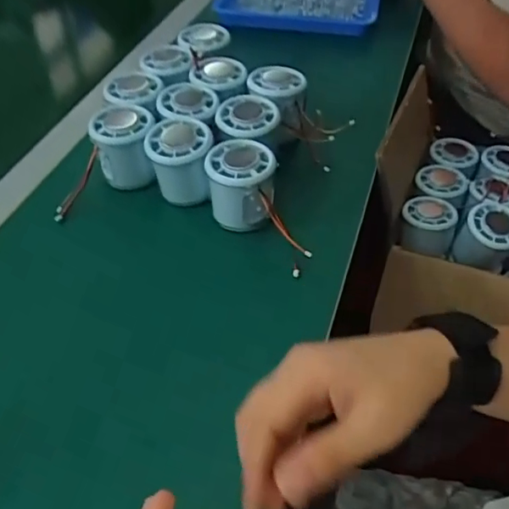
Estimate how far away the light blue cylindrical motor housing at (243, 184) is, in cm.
45.2
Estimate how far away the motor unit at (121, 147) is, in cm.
50.1
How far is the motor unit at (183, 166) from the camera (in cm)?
47.8
